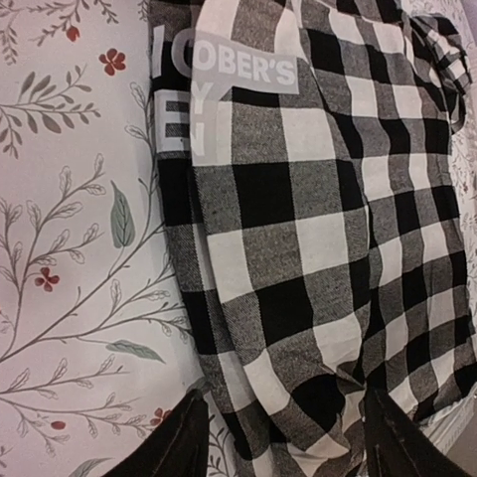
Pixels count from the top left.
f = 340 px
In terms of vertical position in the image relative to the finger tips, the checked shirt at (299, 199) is further up.
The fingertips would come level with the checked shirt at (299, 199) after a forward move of 13.6 cm.
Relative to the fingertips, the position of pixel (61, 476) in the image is lower.
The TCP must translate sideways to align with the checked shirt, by 0.8 cm to the right.
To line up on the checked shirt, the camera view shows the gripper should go up.
